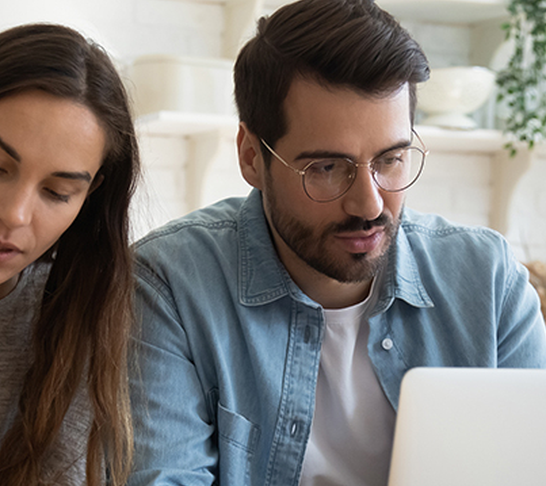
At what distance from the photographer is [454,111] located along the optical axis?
3.16 meters

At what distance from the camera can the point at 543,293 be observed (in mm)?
3052

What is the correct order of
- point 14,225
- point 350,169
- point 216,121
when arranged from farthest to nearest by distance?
point 216,121, point 350,169, point 14,225

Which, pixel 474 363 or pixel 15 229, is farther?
pixel 474 363

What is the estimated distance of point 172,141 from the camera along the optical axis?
3139 mm

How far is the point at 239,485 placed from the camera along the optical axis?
1.51 m

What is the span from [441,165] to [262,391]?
197 centimetres

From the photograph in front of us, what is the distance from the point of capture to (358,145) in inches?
58.9

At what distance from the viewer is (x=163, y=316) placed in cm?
153

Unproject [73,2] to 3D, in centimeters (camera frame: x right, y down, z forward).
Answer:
(-51, -61, 305)

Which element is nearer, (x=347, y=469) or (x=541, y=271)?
(x=347, y=469)

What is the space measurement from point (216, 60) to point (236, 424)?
160 centimetres

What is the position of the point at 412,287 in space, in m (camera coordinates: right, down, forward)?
(0.19, 0.06, 1.63)

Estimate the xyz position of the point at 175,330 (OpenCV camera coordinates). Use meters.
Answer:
(-0.13, 0.11, 1.53)

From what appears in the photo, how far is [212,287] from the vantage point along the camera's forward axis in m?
1.58

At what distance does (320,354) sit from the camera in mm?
1595

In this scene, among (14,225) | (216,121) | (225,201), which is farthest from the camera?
(216,121)

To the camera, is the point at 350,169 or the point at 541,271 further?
the point at 541,271

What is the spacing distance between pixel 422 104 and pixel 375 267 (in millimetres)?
1671

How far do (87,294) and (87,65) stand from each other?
0.88ft

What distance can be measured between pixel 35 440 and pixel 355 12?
700 mm

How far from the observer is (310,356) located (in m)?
1.57

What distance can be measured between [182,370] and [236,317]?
0.12m
